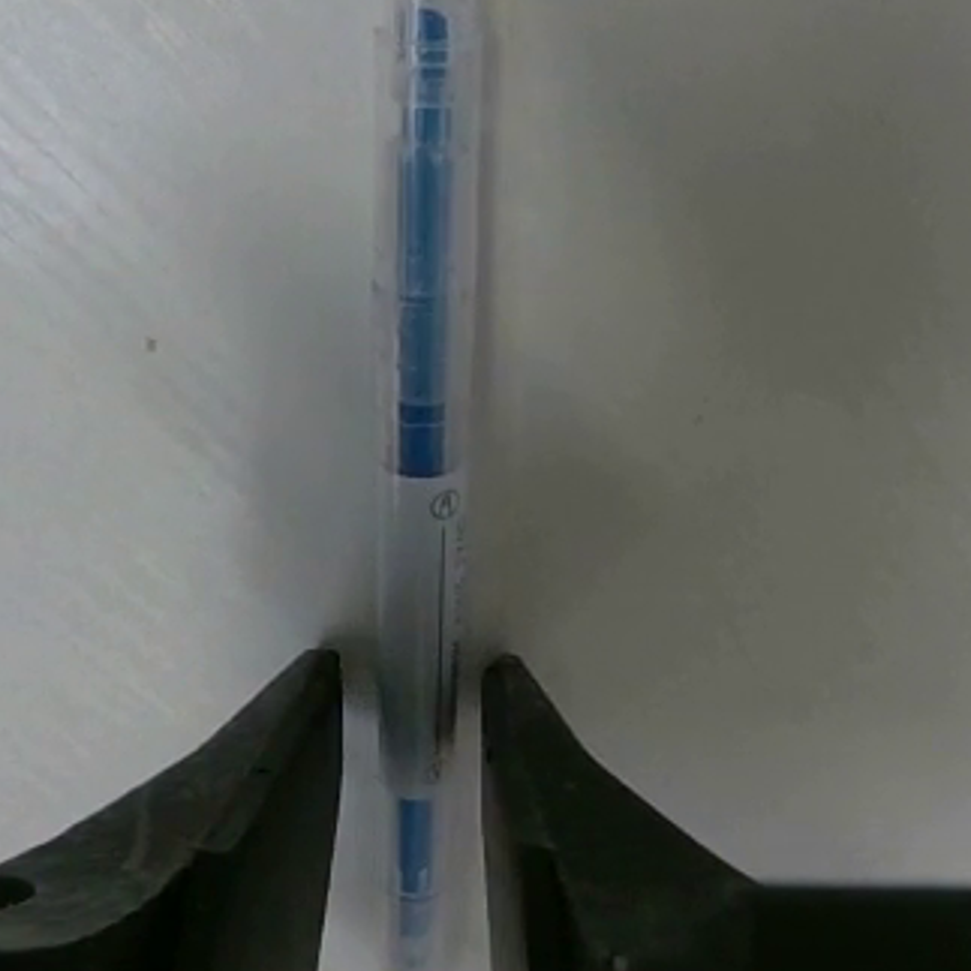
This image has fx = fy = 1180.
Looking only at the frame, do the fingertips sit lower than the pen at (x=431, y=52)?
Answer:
yes
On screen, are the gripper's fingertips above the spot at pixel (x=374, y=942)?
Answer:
yes
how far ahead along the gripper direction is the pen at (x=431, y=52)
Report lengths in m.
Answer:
0.018 m
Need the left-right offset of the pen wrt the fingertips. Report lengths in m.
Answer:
0.004 m to the right
